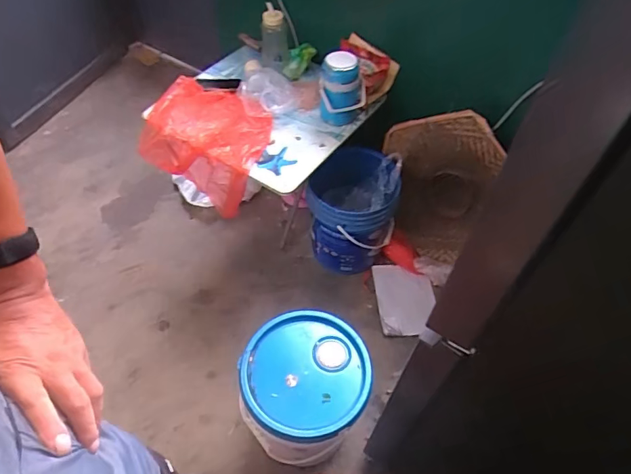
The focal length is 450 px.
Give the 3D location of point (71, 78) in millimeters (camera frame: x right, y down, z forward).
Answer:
(-1330, -865, 2464)

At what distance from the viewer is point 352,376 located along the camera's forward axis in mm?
1080

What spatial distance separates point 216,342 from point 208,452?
347mm

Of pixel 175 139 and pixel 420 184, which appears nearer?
pixel 175 139

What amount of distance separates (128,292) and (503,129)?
1.458 m

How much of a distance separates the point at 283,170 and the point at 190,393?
75.2 centimetres

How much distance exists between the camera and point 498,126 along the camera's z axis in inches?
59.98

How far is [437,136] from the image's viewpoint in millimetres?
1613

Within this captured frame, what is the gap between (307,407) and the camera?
3.376 ft

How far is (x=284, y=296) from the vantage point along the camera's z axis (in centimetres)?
171.8

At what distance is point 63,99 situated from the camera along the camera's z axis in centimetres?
251.1

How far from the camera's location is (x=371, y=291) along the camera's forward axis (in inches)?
67.08

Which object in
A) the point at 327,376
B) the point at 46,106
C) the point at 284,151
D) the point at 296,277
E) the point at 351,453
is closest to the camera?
the point at 327,376

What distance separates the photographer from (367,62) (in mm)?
1684

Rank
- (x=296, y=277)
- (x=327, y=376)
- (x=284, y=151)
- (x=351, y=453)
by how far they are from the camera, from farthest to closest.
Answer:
1. (x=296, y=277)
2. (x=284, y=151)
3. (x=351, y=453)
4. (x=327, y=376)

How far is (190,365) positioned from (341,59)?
1112 mm

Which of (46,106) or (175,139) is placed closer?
(175,139)

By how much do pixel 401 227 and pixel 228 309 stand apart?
775 millimetres

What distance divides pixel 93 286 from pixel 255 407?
0.997 m

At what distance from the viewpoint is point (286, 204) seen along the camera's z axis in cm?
193.4

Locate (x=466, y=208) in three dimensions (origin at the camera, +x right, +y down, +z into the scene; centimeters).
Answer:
(57.7, -10.8, 173.1)

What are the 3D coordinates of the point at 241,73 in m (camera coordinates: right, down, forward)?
(-0.278, -0.614, 1.699)

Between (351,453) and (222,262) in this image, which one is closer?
(351,453)
